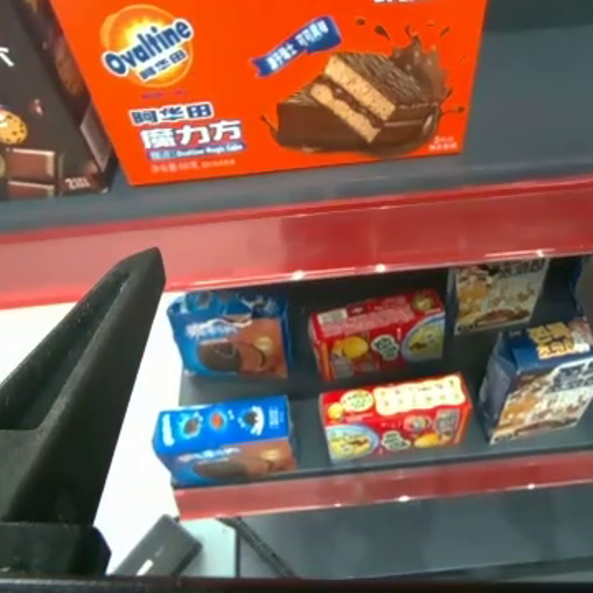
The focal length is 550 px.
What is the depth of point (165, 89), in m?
0.232
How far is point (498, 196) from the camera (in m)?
0.265
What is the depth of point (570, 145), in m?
0.279
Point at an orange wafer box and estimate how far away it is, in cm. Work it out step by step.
Pixel: (256, 84)
Edge pixels: (91, 92), (471, 92)
Size in pixels = 471 - 91 = 380 px
True size ≈ 16.6 cm
Depth = focal length * true size / size in pixels = 550 * 16.6 / 380 = 24.0 cm
